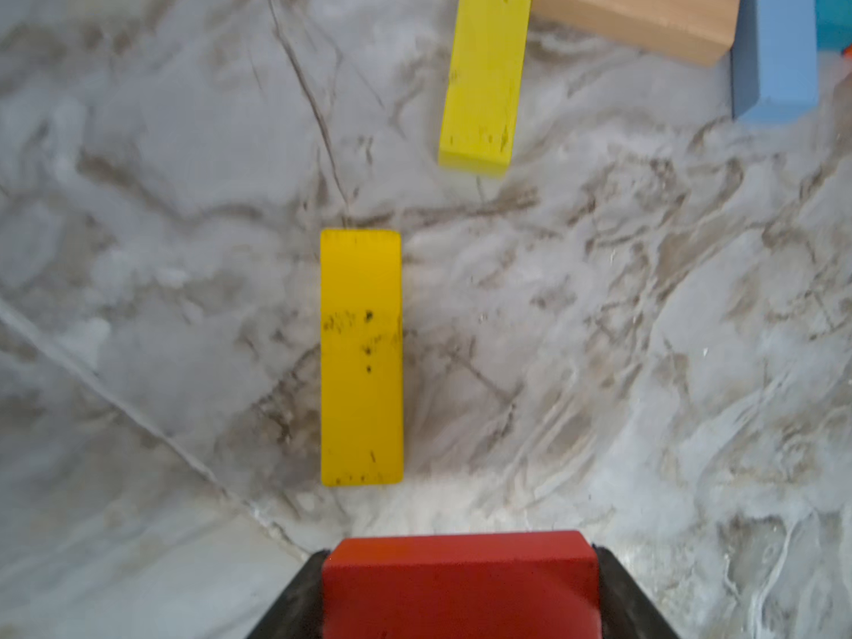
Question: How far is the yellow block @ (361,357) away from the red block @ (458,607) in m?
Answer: 0.088 m

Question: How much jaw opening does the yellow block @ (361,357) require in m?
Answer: 0.030 m

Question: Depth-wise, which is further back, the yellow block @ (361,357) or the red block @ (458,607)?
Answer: The yellow block

